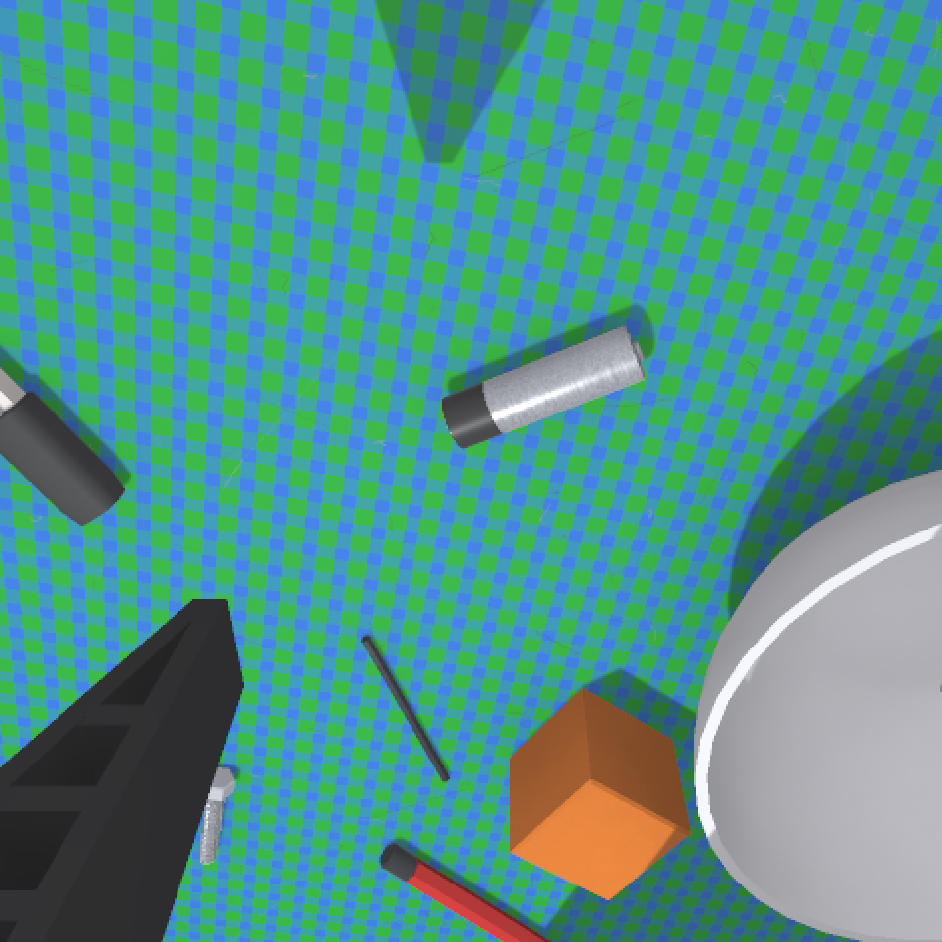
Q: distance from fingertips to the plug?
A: 169mm
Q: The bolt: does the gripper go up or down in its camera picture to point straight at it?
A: down
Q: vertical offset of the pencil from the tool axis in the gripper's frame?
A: down 209mm
